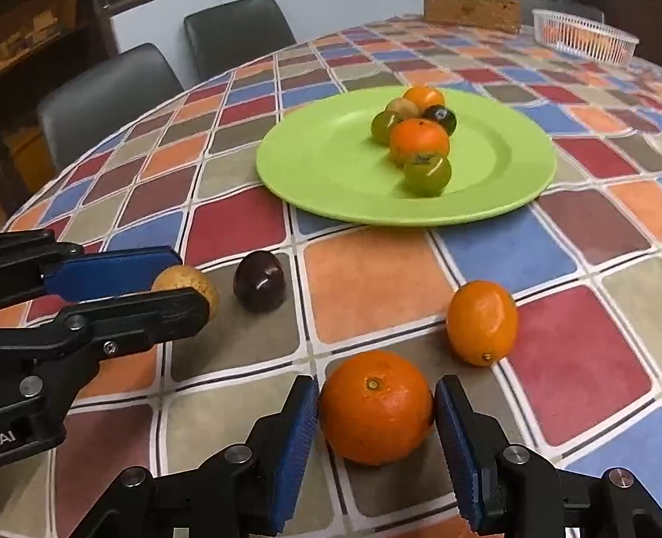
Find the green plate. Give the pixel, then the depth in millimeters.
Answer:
[323,174], 248 millimeters

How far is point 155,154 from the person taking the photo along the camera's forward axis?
356mm

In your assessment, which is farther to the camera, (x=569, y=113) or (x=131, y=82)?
(x=131, y=82)

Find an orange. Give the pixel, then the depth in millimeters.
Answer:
(374, 406), 101 millimeters

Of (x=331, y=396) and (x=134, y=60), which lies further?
(x=134, y=60)

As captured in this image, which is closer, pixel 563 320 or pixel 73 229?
pixel 563 320

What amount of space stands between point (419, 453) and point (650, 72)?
984mm

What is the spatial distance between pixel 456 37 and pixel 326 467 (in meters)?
0.790

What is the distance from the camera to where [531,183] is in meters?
0.193

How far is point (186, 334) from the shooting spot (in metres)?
0.122

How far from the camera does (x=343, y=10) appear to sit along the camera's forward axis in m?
1.355

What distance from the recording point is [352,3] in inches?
54.41

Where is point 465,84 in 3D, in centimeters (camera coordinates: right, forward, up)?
(15.4, 37.9, 22.5)

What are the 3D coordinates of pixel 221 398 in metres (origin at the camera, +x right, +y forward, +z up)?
(-0.049, 0.147, -0.055)

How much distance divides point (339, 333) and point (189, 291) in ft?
0.232

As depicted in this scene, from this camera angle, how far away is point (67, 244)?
0.130 meters

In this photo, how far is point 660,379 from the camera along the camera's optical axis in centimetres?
11.2

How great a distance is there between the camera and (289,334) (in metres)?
0.166
